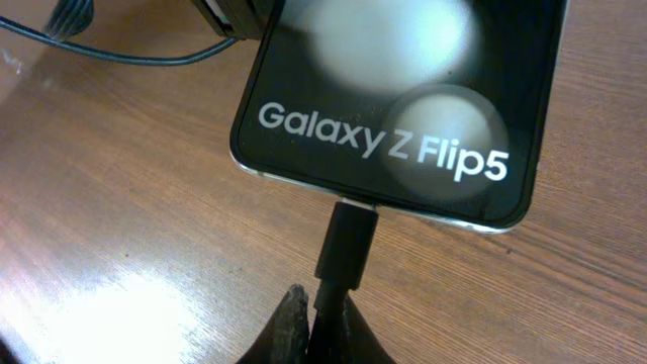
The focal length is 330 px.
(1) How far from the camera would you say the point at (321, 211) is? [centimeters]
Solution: Approximately 31.7 cm
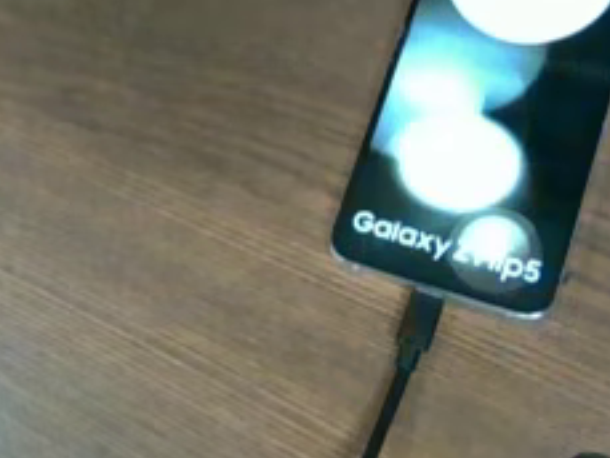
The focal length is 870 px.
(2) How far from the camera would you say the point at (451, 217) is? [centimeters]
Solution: Approximately 29.3 cm
